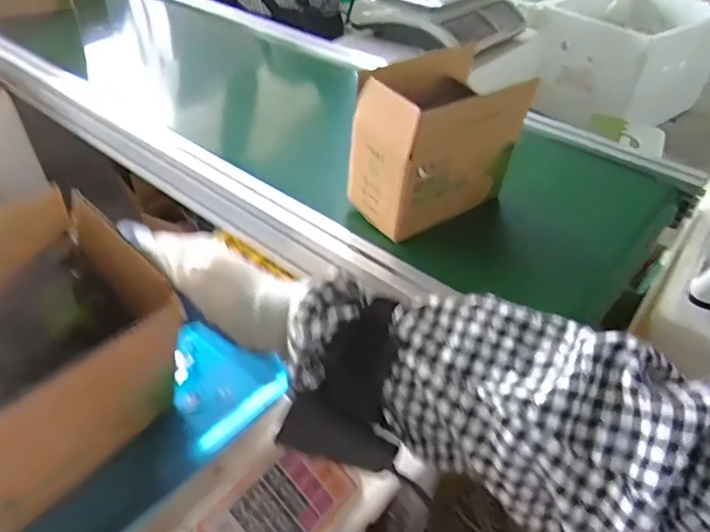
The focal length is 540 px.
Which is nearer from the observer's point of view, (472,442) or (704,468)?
(704,468)

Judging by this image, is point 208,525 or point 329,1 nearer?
point 208,525

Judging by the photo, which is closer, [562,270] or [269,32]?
[562,270]

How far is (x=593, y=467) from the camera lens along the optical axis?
0.25 meters

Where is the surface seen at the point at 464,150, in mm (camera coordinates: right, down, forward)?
(127, -134, 620)

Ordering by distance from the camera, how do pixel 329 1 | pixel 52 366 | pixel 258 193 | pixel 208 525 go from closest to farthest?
pixel 52 366
pixel 208 525
pixel 258 193
pixel 329 1

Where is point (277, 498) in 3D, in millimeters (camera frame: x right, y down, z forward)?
(-62, 187, 431)

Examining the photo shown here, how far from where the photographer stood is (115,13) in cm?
166.3

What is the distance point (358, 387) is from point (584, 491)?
0.413ft

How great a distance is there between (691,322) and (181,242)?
597 mm

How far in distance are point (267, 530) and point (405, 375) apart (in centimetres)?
21.8

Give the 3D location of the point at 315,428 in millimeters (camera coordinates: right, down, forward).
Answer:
(-23, 94, 308)

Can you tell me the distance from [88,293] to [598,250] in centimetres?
91.1

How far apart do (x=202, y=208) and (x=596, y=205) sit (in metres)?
0.67

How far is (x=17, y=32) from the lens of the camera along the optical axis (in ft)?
4.13

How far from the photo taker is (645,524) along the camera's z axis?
0.748 feet

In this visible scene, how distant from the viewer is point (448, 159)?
24.28 inches

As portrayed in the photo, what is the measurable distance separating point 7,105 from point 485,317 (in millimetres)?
1198

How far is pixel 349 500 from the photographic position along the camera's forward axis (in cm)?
46.2

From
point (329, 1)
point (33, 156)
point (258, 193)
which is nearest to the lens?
point (258, 193)

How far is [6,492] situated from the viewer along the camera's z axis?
0.991ft

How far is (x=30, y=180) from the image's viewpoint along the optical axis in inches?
47.12

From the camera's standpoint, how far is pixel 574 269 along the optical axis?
3.443ft
